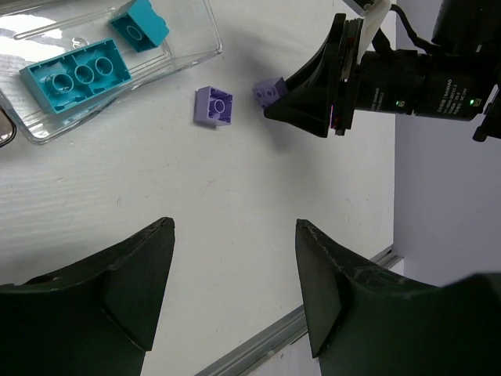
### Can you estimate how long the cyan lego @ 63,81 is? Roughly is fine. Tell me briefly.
The object referred to as the cyan lego @ 63,81 is roughly 0.07 m long.

